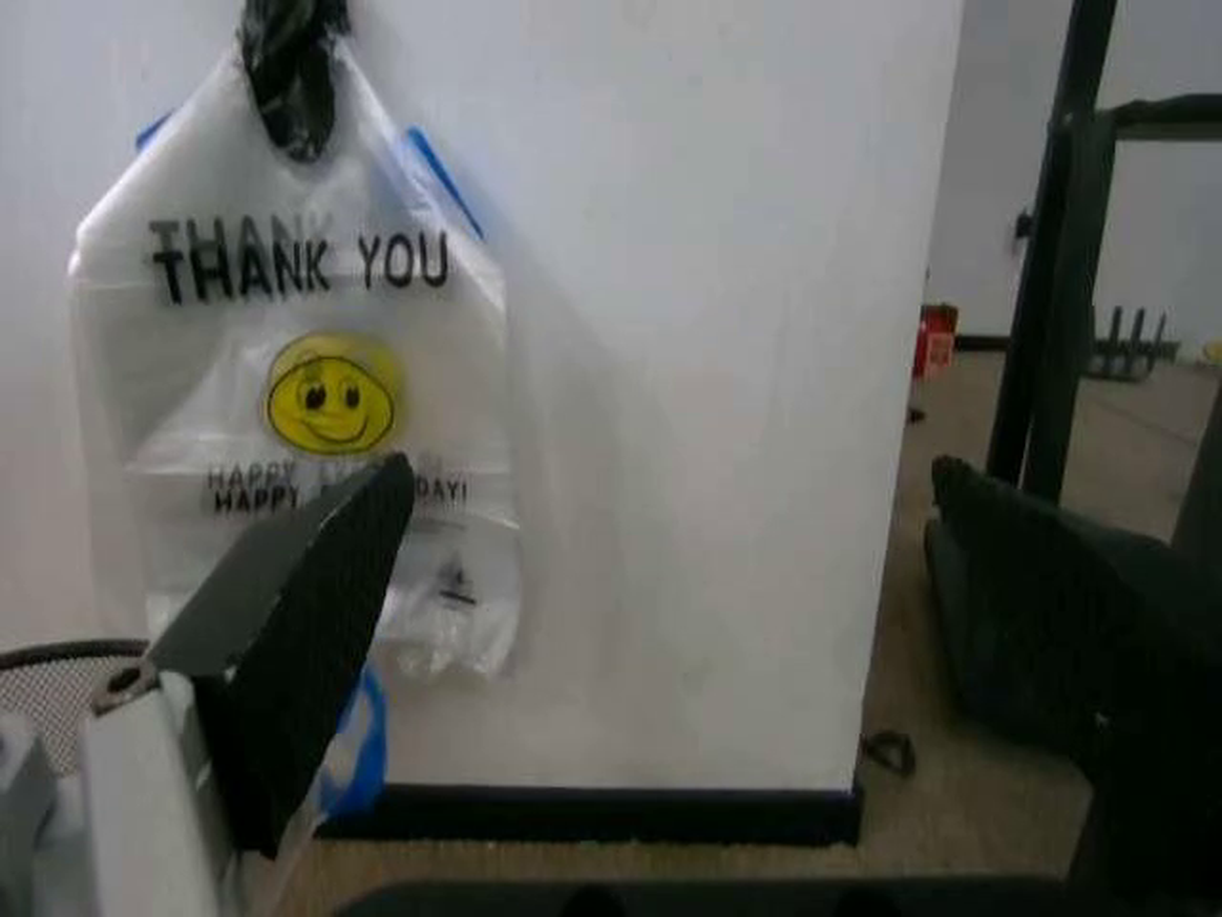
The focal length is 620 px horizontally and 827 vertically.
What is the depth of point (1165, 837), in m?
0.07
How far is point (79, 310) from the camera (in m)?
0.44
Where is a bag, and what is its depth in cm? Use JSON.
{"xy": [287, 319], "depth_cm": 49.1}
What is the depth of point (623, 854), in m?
0.64
